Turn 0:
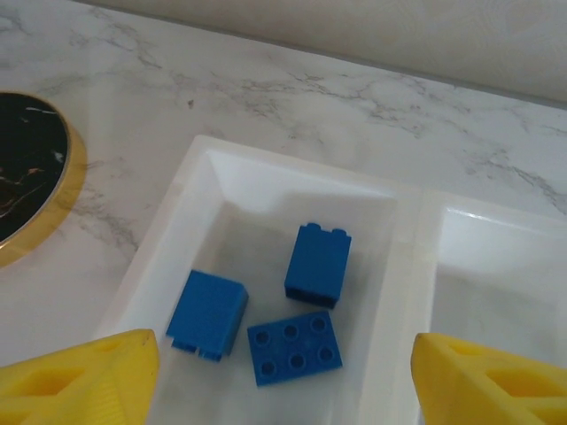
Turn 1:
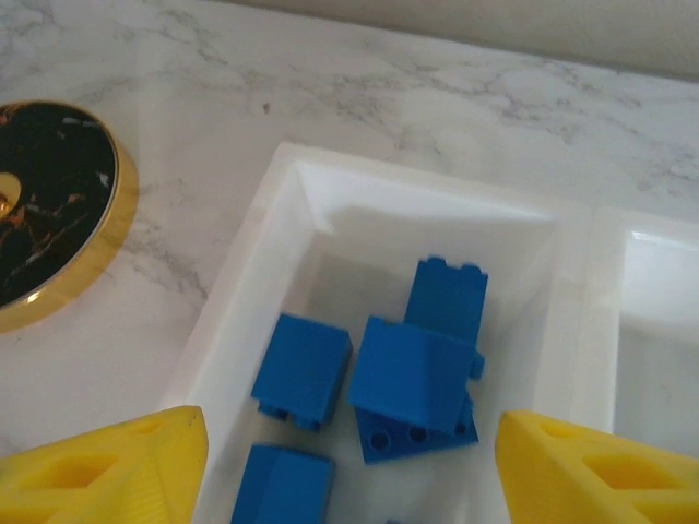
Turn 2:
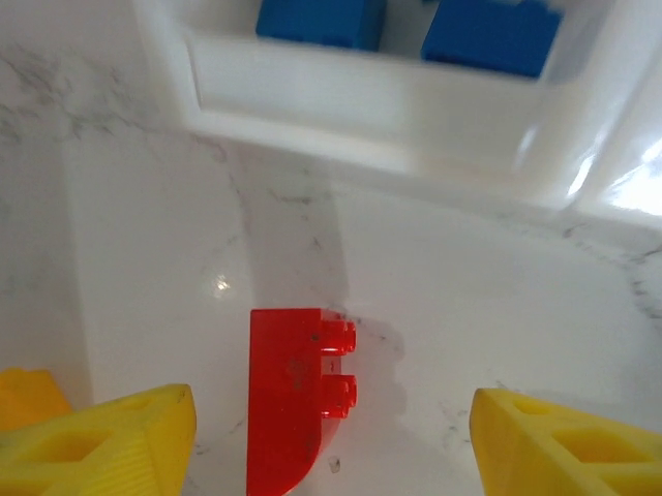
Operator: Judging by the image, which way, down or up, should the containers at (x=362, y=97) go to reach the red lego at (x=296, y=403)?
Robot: Down
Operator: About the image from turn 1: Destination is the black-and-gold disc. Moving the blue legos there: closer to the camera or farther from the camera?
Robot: Farther
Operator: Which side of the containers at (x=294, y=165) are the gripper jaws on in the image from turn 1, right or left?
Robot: Right
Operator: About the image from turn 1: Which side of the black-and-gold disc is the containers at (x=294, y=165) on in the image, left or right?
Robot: Right
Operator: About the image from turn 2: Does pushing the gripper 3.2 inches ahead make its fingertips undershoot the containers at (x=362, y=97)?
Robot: No
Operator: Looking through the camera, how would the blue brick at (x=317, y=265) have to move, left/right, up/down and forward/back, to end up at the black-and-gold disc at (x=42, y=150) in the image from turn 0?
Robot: 7.8 inches to the left / 3.0 inches up / 2.3 inches forward
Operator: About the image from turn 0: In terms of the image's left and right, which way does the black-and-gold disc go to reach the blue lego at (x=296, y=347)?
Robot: Right
